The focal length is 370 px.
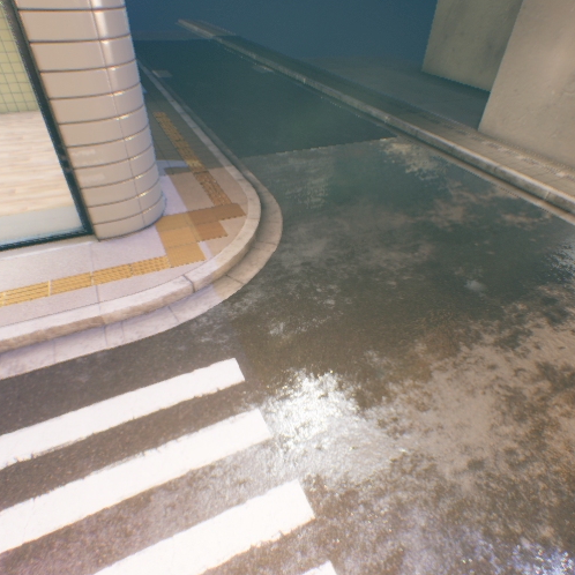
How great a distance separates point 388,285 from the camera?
542 centimetres

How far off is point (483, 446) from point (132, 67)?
607 centimetres

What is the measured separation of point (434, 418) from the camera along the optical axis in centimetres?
378

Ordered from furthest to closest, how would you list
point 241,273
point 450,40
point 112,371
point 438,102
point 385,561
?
point 450,40
point 438,102
point 241,273
point 112,371
point 385,561

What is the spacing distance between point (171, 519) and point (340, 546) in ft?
4.51

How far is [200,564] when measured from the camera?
109 inches

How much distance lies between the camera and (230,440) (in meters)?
3.53

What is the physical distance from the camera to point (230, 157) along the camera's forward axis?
896cm

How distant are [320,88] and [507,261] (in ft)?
36.9

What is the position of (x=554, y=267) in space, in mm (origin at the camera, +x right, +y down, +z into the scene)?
(4329, -325, 5930)

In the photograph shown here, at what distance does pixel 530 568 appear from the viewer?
281cm

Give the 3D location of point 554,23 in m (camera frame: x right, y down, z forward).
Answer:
(5.96, -5.88, 8.23)

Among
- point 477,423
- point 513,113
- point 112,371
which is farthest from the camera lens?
point 513,113

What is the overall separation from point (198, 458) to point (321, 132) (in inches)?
382

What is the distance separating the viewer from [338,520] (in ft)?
9.94

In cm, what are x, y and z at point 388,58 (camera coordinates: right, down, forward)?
(549, -1243, 2014)

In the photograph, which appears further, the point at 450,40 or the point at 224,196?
the point at 450,40

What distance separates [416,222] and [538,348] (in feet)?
10.3

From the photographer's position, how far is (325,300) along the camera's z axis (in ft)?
16.8

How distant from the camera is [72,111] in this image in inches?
179

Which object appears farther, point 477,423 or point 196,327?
point 196,327

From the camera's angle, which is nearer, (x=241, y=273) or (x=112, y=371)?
(x=112, y=371)

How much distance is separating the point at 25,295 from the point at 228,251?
104 inches
